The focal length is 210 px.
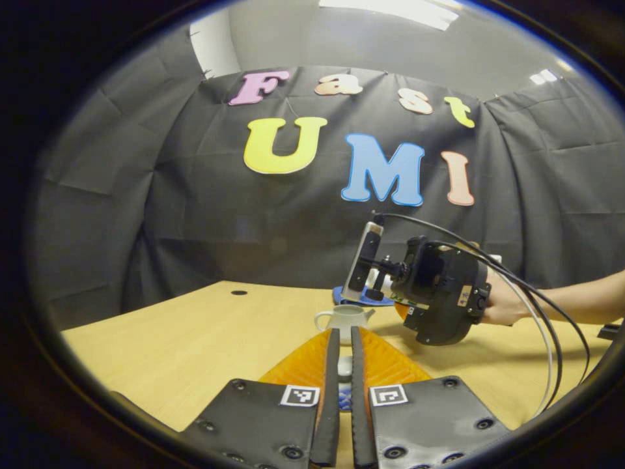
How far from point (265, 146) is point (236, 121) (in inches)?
9.16

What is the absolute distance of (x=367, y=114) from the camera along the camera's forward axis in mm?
778

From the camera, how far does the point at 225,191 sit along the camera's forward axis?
754 millimetres

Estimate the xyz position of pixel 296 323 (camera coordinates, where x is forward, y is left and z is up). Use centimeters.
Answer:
(44.0, 4.3, -22.7)

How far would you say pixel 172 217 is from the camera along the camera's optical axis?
74.9 centimetres

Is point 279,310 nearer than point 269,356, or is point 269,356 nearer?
point 269,356

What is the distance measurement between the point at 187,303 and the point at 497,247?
1.26m

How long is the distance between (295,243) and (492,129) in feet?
4.28

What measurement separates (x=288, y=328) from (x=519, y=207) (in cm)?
120.6

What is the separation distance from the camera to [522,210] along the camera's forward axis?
2.151ft

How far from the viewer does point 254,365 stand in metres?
0.25

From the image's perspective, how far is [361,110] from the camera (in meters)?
0.78

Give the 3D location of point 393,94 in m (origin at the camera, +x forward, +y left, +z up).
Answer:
(0.779, -0.368, 0.817)

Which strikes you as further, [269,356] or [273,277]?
[273,277]

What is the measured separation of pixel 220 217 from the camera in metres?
0.76

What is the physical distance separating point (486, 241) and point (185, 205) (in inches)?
52.94

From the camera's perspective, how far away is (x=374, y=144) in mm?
767

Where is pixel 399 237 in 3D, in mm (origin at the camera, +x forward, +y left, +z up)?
(776, -337, -12)

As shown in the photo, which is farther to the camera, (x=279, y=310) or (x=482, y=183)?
(x=482, y=183)

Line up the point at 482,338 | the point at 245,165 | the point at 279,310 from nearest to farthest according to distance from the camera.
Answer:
the point at 482,338 → the point at 279,310 → the point at 245,165

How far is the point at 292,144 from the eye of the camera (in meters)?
0.77

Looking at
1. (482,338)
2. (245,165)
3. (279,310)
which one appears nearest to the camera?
(482,338)

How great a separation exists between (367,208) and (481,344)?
2.102 feet
